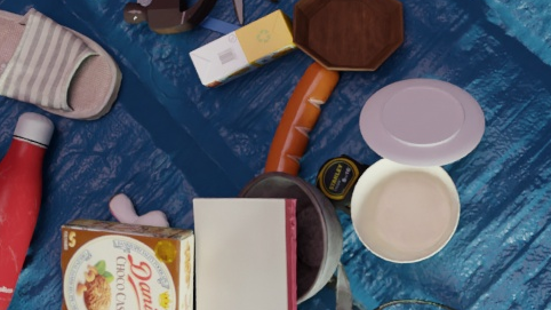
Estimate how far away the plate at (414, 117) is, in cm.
113.4
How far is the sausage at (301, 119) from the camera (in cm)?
119.0
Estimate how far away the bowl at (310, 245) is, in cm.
113.6
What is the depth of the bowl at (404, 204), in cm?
112.7
